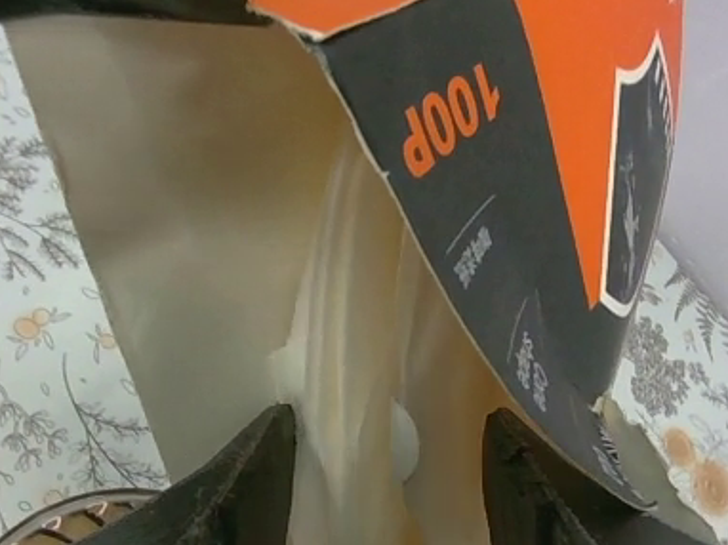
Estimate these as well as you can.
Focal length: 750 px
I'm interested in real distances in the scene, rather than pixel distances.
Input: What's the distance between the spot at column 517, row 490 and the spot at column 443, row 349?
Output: 3.1 cm.
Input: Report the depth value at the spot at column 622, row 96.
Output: 13.9 cm.
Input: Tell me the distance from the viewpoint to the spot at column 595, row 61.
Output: 12.9 cm.
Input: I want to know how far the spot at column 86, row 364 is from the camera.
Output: 41.6 cm.
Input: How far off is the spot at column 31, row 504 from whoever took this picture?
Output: 38.1 cm.
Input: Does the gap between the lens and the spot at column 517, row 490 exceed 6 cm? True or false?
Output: True.
